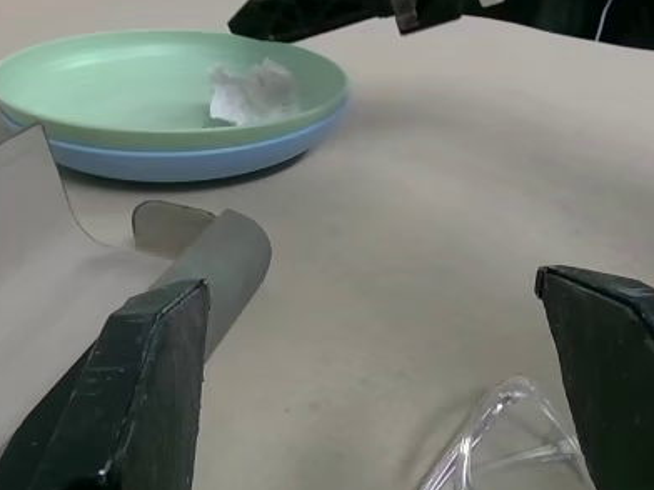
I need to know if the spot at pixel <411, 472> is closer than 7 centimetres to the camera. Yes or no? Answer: No
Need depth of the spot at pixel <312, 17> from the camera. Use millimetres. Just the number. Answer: 284
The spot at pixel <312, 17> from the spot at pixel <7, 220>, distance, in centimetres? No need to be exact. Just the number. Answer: 15
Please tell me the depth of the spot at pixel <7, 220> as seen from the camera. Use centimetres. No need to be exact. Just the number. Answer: 23
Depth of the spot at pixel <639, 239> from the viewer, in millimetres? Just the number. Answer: 291
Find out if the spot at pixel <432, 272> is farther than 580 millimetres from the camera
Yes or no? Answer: No
